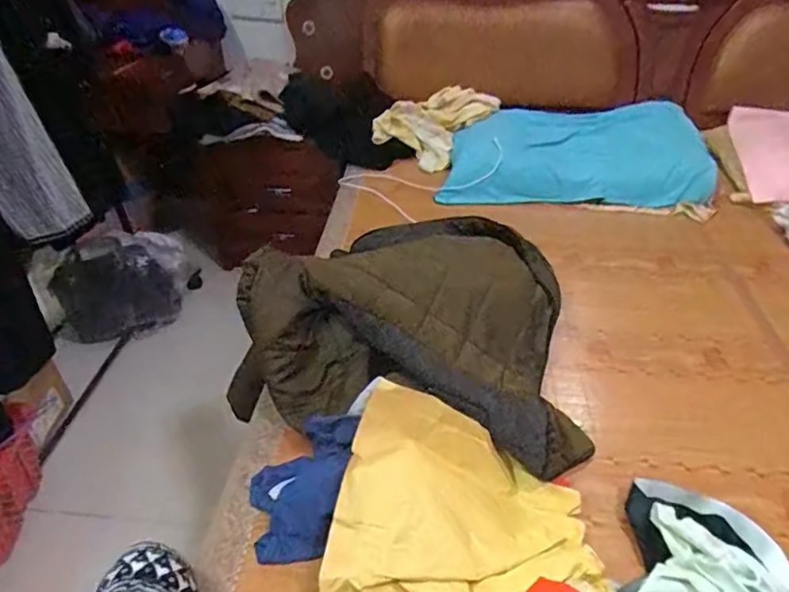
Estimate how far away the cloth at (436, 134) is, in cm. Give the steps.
Edges: (488, 94), (421, 169)
Real size ≈ 28.4 cm
Apparent size = √((488 - 421)² + (169 - 94)²) = 101 px
Focal length ≈ 560 px
Distance = focal length × real size / apparent size = 560 × 28.4 / 101 = 157.5 cm
